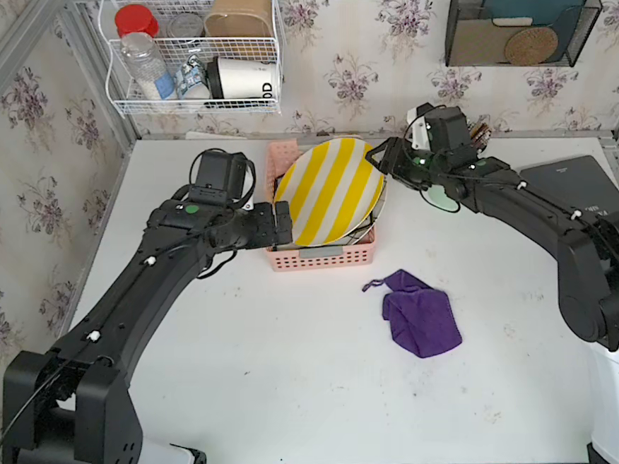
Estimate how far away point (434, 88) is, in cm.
118.5
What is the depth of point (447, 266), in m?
0.995
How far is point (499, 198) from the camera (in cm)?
69.2
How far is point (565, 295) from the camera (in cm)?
58.8
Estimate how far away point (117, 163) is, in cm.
121.8
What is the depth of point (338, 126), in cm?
125.3
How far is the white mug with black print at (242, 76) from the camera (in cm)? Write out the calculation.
Edge pixels: (206, 76), (278, 76)
Real size: about 12.7 cm
Size in pixels = 278 - 206 = 72 px
Focal length: about 520 px
Distance from the camera = focal length * real size / size in pixels = 520 * 12.7 / 72 = 91.7 cm
